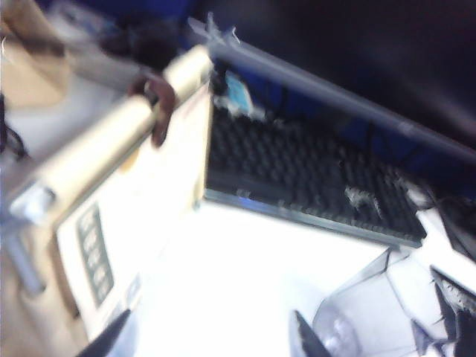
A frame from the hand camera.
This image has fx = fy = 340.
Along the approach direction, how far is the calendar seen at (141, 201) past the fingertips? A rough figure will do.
92 mm

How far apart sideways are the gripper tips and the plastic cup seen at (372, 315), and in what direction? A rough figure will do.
112 mm to the right

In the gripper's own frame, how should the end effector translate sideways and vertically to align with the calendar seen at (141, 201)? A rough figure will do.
48 mm to the left, then 21 mm down

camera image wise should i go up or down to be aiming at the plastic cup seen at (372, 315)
Down

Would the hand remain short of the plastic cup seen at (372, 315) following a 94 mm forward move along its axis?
Yep

